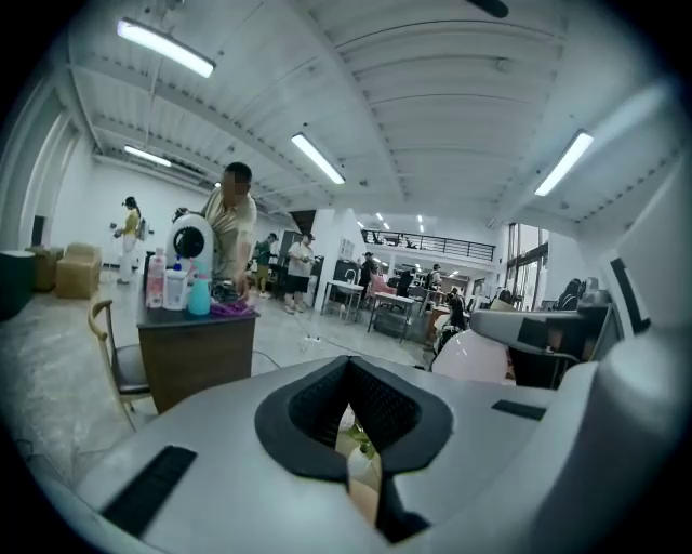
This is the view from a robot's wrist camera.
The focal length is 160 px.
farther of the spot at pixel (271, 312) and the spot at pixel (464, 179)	The spot at pixel (271, 312).
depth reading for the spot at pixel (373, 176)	2.67 meters.
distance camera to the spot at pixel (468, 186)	2.10 meters.
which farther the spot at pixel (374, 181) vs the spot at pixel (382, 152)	The spot at pixel (374, 181).
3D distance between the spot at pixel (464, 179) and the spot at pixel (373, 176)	1.53 meters.
